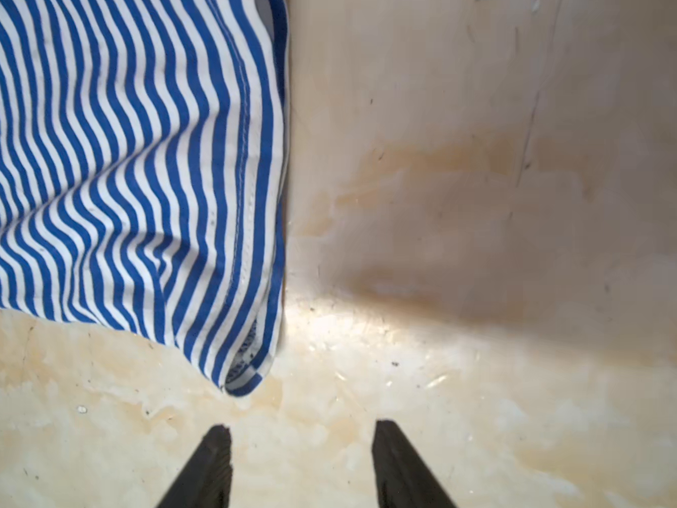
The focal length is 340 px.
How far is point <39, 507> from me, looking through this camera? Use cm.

Maybe 21.7 cm.

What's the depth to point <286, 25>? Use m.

About 0.113 m.

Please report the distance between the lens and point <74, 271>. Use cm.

The depth is 15.2 cm.

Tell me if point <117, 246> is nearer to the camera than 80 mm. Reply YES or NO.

NO

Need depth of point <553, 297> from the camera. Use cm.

It's roughly 12.2 cm from the lens.

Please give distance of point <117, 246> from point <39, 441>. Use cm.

16.0 cm or so.

